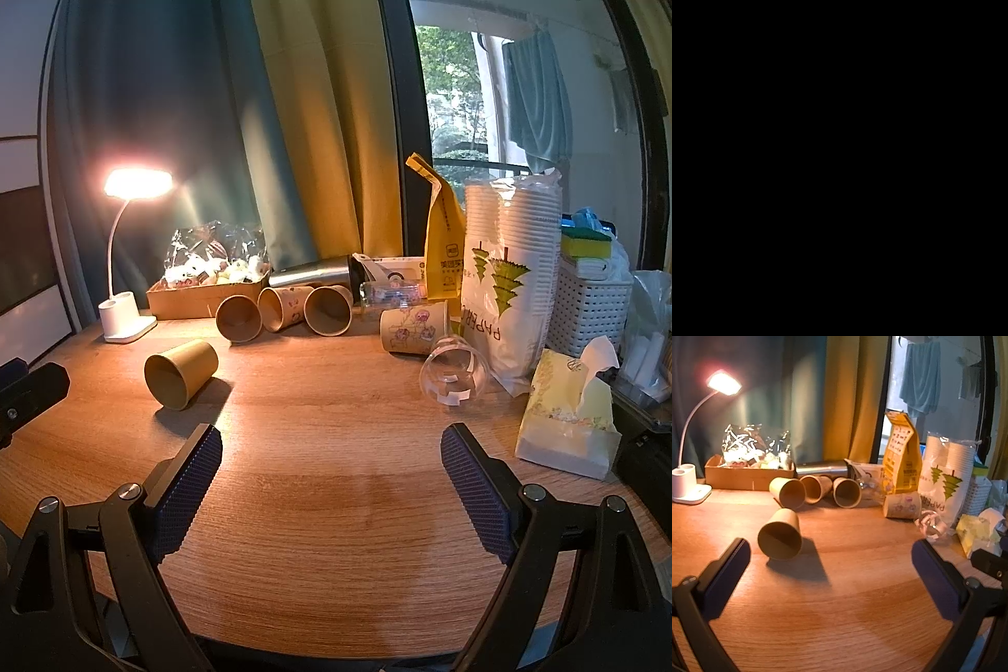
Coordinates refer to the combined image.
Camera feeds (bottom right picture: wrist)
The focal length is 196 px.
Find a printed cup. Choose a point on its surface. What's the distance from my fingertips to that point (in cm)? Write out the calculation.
Where the fingertips would meet: at (828, 537), depth ≈ 13.1 cm
Printed cup: at (902, 505), depth ≈ 43.4 cm
Forward = object depth - fingertip depth = 43.4 - 13.1 = 30.3 cm
Right of the fingertips ≈ 17.1 cm
Down from the fingertips ≈ 1.0 cm
Total distance = √(forward² + right² + down²) = √(30.3² + 17.1² + 1.0²) = 34.8 cm
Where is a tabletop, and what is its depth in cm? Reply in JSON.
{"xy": [830, 613], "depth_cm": 20.5}
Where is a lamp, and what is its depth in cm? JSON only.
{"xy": [691, 484], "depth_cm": 41.6}
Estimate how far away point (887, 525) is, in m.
0.429
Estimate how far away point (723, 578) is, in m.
0.076
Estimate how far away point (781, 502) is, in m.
0.427
